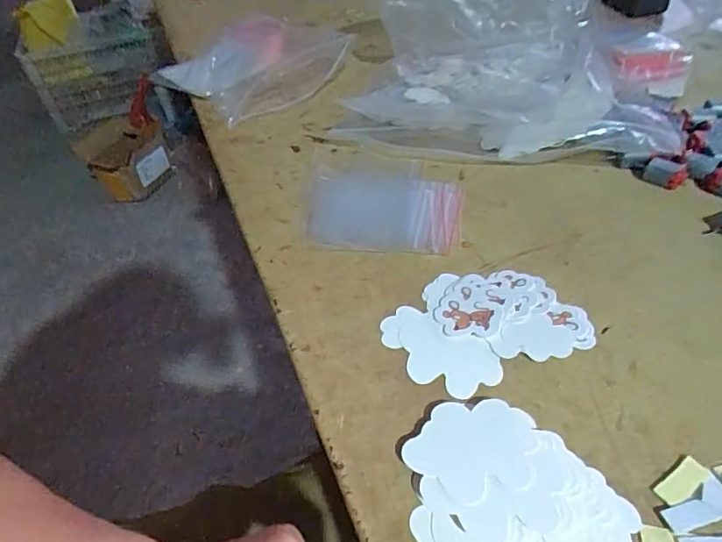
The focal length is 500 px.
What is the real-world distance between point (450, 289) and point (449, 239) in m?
0.05

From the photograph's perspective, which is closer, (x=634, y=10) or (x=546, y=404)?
(x=546, y=404)

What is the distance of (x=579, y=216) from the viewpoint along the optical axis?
381 millimetres

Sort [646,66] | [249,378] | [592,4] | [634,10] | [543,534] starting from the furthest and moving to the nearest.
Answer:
[249,378] → [634,10] → [592,4] → [646,66] → [543,534]

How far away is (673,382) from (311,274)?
233mm

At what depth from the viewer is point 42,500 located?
25.8cm

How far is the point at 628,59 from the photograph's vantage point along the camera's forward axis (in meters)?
0.53

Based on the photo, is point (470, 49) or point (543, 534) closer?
point (543, 534)

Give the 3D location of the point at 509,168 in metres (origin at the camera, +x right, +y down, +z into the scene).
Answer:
(0.130, -0.089, 0.437)

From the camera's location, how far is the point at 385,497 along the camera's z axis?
247 millimetres

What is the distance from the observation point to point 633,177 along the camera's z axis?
0.41 meters

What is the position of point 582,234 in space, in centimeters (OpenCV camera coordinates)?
(16.4, -2.7, 37.0)

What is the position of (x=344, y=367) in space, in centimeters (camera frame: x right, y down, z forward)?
(-1.0, 5.8, 30.2)

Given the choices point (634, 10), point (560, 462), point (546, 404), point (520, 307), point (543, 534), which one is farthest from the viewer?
point (634, 10)

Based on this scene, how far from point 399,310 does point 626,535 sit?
0.17 meters

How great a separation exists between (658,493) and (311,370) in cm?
18.8

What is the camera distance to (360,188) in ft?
1.41

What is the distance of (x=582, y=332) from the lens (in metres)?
0.30

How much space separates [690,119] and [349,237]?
1.074 feet

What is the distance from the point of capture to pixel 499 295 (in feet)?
1.08

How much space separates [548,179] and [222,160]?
0.971ft

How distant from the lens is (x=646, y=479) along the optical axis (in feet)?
0.80

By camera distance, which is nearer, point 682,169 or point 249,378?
point 682,169
